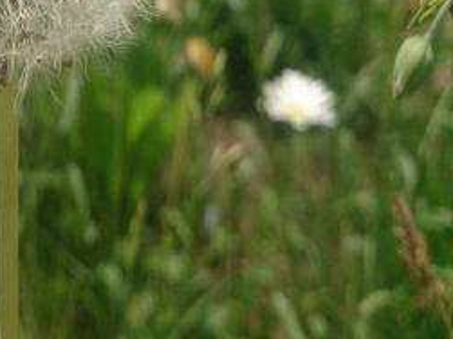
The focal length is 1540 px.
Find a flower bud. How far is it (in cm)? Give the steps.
Pixel: (412, 64)
Opposite edges: (397, 98), (423, 35)
Size in pixels = sqrt((423 - 397)^2 + (98 - 35)^2) = 68 px
True size ≈ 1.1 cm
Distance = focal length * true size / size in pixels = 1540 * 1.1 / 68 = 24.9 cm
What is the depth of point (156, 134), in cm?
42.5
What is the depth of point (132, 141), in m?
0.43
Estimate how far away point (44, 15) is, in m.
0.25
